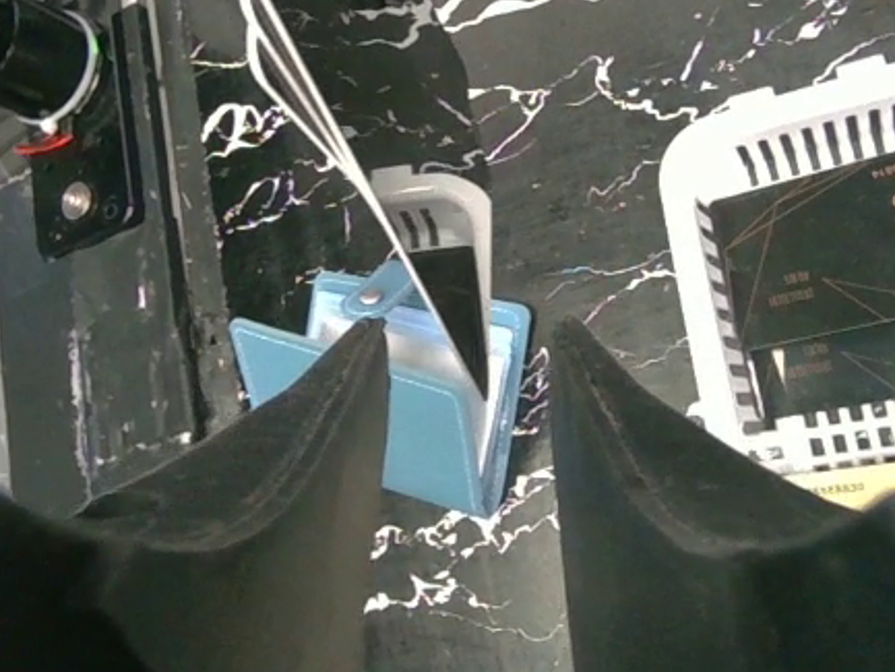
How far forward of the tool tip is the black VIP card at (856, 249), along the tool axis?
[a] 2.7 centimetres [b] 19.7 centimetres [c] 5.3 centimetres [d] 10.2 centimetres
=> [d] 10.2 centimetres
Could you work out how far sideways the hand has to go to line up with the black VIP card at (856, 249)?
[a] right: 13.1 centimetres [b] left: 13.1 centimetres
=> [a] right: 13.1 centimetres
